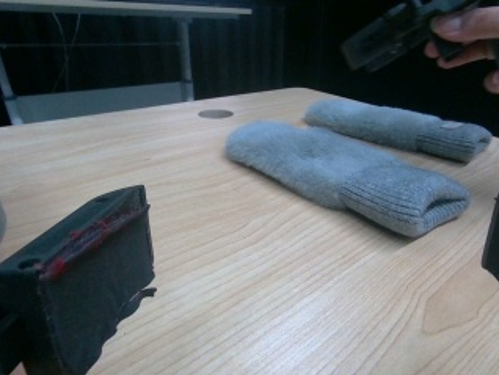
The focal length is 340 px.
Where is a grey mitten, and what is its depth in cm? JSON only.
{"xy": [344, 174], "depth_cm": 26.1}
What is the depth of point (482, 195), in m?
0.295
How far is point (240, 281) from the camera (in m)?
0.187
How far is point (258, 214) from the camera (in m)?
0.251
